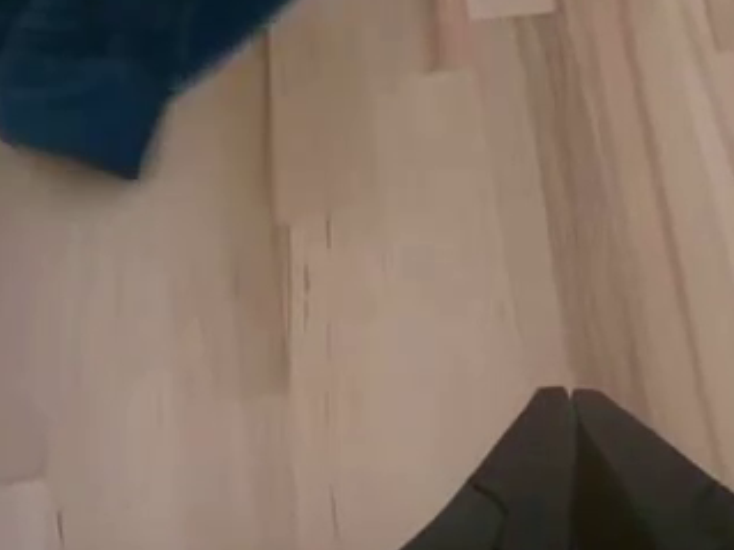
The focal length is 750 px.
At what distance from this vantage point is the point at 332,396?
0.986 ft

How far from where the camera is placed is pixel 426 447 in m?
0.288

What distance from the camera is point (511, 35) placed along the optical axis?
34.6 centimetres

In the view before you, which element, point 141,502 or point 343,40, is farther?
point 343,40

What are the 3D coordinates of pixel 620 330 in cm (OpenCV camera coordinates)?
(10.3, 2.3, 29.2)

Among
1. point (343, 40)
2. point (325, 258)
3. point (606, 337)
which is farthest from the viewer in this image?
point (343, 40)

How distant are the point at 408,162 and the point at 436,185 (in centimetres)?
1.6

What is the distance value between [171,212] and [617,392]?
20.2 centimetres

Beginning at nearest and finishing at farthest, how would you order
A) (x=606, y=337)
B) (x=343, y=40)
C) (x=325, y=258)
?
1. (x=606, y=337)
2. (x=325, y=258)
3. (x=343, y=40)

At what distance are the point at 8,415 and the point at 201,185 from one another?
0.387ft

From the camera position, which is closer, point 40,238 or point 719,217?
point 719,217

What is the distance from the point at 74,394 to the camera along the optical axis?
31.6 cm

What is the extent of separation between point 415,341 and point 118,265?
128 millimetres

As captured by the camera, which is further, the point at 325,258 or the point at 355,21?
the point at 355,21

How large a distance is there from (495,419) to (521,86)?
6.00 inches

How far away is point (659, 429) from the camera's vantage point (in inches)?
10.89

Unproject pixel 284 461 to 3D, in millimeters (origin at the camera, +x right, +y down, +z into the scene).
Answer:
(-31, 72, 295)

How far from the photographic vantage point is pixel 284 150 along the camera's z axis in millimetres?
341

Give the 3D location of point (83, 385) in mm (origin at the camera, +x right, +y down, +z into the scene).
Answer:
(-109, 44, 317)

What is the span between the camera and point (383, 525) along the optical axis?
281 mm

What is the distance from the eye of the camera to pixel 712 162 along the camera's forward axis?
0.311 metres

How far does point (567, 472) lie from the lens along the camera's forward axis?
7.5 centimetres
